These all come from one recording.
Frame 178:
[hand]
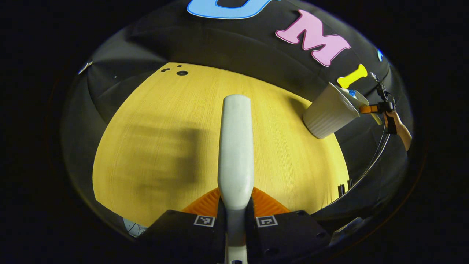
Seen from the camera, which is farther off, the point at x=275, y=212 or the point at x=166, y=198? The point at x=166, y=198.
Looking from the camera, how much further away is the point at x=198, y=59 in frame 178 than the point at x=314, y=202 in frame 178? About 20.8 centimeters.
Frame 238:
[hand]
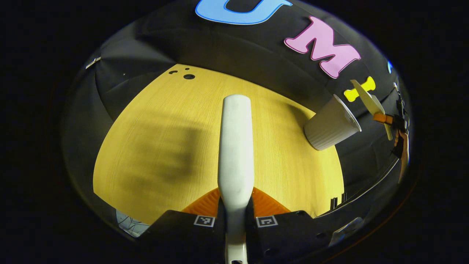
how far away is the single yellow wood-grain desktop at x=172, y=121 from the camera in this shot About 31.6 centimeters.
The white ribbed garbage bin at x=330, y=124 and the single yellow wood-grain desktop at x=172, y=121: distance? About 58.3 centimeters.
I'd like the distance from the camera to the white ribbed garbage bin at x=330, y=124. About 36.4 centimeters.
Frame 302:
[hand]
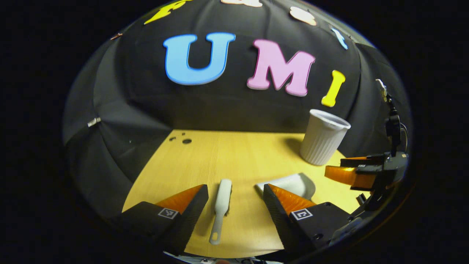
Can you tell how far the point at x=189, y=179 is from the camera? About 38.8 centimeters.
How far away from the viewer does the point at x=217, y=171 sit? About 44.4 centimeters.
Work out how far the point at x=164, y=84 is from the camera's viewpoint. About 44.4 centimeters.
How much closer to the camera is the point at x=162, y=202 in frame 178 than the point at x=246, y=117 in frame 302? 48.5 centimeters.
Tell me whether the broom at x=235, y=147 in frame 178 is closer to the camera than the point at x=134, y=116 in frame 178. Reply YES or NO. YES.
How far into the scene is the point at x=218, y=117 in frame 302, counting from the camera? About 64.7 centimeters.
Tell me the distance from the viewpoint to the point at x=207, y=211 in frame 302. About 27.5 centimeters.
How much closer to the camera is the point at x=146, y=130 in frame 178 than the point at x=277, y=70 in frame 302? 21.0 centimeters.
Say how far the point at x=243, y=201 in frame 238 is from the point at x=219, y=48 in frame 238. About 61.3 centimeters.
